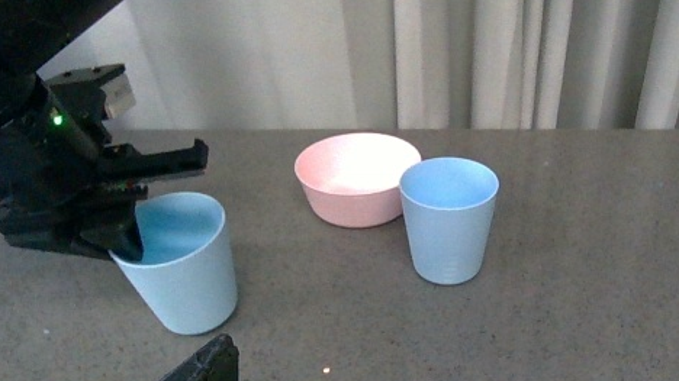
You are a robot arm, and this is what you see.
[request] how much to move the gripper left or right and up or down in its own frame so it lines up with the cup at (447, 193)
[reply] right: 0.008 meters, down: 0.155 meters
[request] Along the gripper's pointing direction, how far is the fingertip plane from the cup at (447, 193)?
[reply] 0.355 meters
